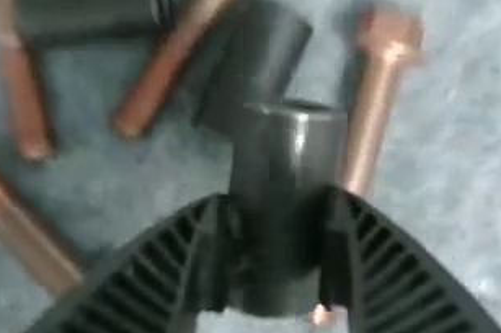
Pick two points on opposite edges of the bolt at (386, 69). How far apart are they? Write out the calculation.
Physical size ≈ 4.0 cm
Endpoints: (375, 170), (393, 7)
Apparent size = √((393 − 375)² + (170 − 7)²) = 164 px
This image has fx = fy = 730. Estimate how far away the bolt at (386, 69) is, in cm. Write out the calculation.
Distance = focal length × physical size ÷ apparent size = 730 × 4.0 ÷ 164 = 17.8 cm
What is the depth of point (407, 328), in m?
0.09
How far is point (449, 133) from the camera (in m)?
0.18
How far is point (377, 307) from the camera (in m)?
0.10
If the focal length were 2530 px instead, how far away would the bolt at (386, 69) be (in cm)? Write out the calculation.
Distance = focal length × physical size ÷ apparent size = 2530 × 4.0 ÷ 164 = 61.7 cm
